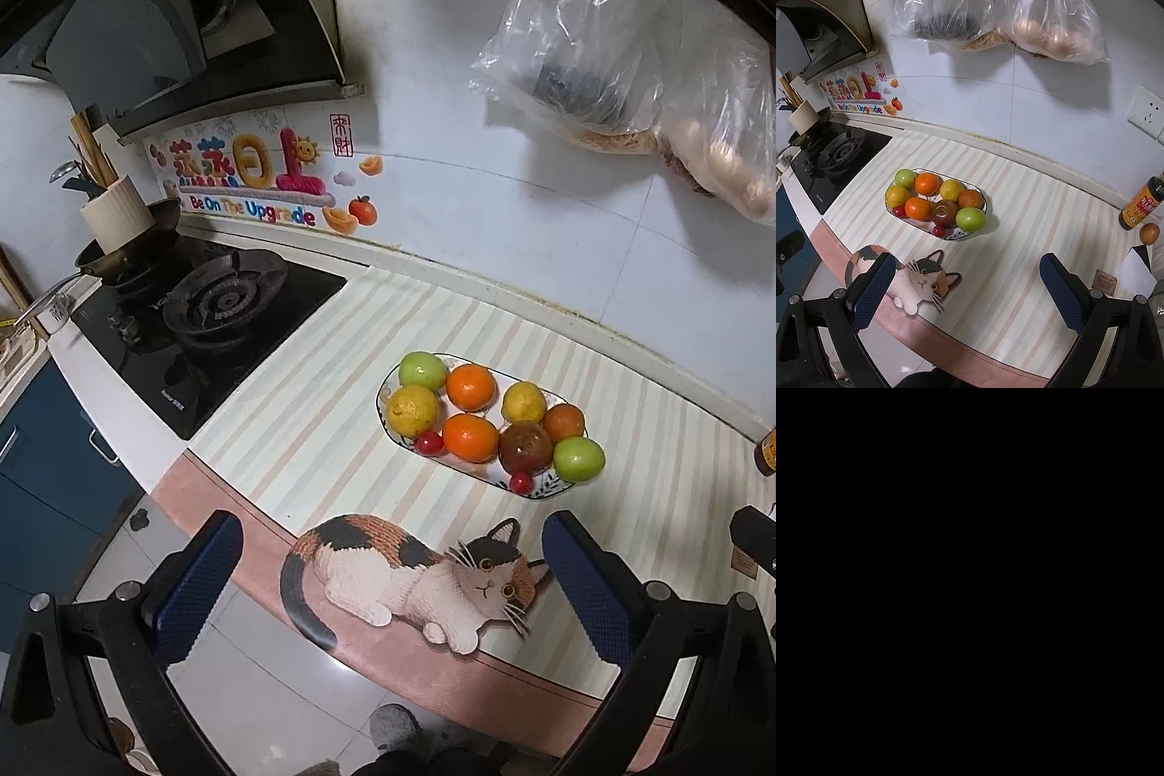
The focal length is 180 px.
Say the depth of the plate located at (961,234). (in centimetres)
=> 39.9 centimeters.
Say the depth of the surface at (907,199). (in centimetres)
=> 44.1 centimeters.
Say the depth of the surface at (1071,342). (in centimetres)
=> 24.9 centimeters.
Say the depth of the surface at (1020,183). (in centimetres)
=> 49.2 centimeters.
